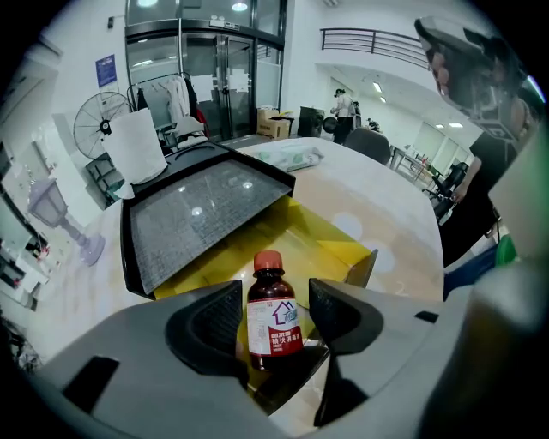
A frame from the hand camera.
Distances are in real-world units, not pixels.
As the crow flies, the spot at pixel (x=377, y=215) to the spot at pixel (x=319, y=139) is 57cm.
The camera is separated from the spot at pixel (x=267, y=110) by 275cm.
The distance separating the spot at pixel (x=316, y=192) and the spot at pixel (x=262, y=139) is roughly 347cm.
